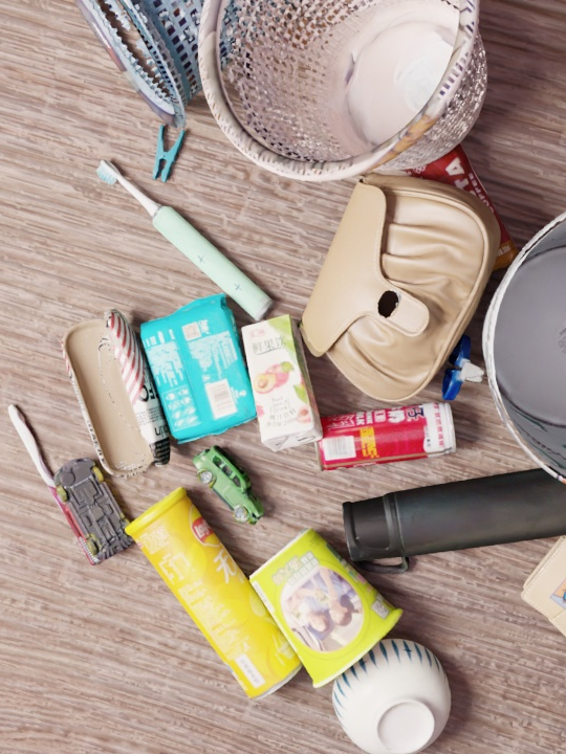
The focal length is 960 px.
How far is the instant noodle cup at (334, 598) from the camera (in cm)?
93.2
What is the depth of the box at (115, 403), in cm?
94.9
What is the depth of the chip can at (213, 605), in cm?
95.3
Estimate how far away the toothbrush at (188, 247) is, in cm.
95.1
